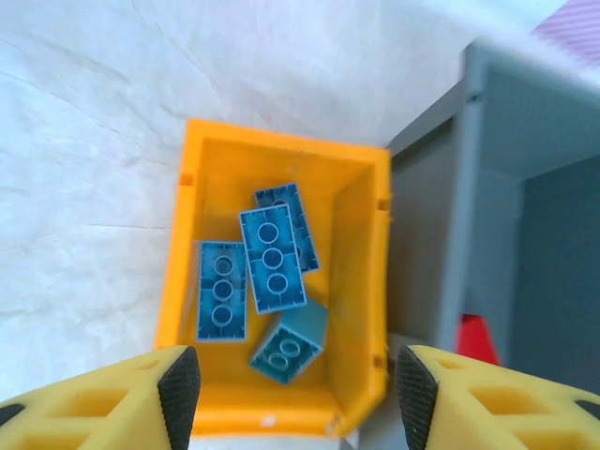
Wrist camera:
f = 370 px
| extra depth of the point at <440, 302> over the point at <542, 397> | 11.3 cm |
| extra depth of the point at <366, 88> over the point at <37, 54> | 5.5 cm |
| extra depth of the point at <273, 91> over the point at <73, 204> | 4.5 cm |
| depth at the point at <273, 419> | 21.7 cm |
